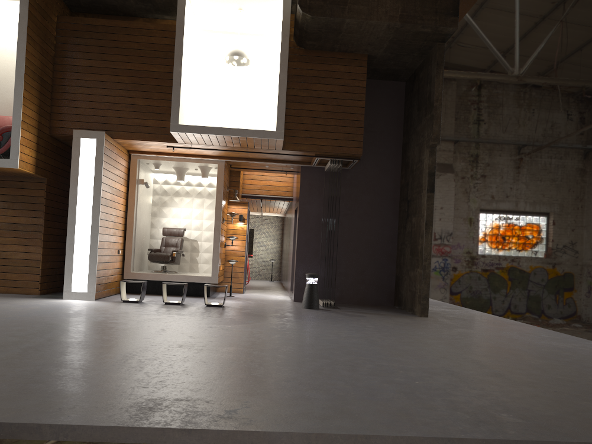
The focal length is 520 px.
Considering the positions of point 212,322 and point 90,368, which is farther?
point 212,322

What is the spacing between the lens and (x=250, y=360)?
4842mm

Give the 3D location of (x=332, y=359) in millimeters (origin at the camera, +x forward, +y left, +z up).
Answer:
(5147, -359, -1362)

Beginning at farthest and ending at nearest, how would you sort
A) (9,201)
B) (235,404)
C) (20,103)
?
(9,201) > (20,103) > (235,404)

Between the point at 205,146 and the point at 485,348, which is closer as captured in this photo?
the point at 485,348

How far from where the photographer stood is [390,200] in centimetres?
1183

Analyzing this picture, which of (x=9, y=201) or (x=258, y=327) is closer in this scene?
(x=258, y=327)

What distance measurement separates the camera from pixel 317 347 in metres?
5.75

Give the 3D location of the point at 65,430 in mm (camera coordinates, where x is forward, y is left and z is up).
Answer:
(2841, 1275, -1151)

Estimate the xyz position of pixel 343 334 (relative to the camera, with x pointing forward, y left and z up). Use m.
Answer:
(6.87, -0.63, -1.49)

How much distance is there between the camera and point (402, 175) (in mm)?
11727

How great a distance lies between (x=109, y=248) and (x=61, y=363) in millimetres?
6184

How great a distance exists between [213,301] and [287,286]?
4.69 meters

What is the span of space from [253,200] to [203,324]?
8075 mm

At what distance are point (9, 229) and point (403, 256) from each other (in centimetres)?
784

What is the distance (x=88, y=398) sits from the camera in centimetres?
337

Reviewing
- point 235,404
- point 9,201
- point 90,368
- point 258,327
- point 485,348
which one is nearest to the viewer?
point 235,404

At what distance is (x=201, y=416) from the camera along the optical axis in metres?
3.11

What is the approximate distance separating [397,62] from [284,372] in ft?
26.9

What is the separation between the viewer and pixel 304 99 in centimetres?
1042

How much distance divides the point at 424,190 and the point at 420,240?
0.95 metres

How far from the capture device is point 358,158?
417 inches

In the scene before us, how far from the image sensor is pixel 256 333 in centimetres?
656
